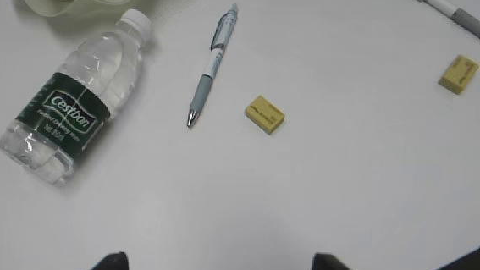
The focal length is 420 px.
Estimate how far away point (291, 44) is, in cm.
41.9
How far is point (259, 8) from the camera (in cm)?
43.6
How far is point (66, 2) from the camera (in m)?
0.435
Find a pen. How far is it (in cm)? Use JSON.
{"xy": [227, 24], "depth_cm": 42.0}
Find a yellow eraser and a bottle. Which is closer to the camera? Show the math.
Yellow eraser: pixel (456, 79), depth ≈ 38.5 cm
Bottle: pixel (50, 135), depth ≈ 33.3 cm
Comparison: 33.3 < 38.5
Answer: bottle
